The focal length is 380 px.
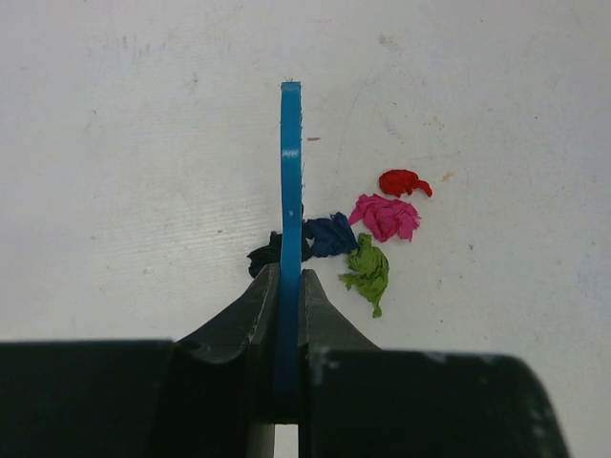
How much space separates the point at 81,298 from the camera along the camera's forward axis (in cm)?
32.3

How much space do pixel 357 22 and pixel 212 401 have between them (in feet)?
1.343

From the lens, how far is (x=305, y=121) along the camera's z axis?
1.180ft

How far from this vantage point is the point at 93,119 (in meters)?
0.340

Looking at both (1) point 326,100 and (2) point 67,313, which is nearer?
(2) point 67,313

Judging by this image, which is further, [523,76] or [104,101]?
[523,76]

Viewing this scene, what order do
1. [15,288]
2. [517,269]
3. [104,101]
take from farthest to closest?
[517,269]
[104,101]
[15,288]

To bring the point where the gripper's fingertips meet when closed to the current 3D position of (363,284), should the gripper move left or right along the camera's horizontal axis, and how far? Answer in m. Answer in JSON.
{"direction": "right", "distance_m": 0.058}

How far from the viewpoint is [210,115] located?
0.351 meters

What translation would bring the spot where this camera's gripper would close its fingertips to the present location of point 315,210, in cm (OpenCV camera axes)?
(1.6, -3.8, 20.3)

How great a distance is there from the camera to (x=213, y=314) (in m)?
0.333

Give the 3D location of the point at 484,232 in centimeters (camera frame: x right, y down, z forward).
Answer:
(17.8, -0.1, 36.7)

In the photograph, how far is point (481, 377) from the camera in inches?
1.29

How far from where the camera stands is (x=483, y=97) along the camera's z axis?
38.2 cm

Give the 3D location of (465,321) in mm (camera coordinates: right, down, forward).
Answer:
(154, 84, 356)

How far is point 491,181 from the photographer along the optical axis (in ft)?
1.224

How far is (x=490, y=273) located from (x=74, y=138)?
0.409 meters

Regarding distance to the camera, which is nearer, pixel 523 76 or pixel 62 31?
pixel 62 31

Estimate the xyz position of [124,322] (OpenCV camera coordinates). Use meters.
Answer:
(-0.156, 0.078, 0.325)

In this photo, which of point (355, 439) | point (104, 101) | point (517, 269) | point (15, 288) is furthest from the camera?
point (517, 269)

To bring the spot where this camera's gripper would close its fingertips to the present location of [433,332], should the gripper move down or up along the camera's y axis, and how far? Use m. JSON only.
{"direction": "down", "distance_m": 0.076}

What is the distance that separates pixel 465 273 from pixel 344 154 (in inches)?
6.45

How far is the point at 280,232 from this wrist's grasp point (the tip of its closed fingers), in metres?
0.197

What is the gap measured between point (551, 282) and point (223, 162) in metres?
0.340

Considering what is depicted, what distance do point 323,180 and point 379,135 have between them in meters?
0.072

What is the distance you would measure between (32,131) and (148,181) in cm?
11.2

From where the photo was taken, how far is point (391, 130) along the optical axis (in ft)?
1.206
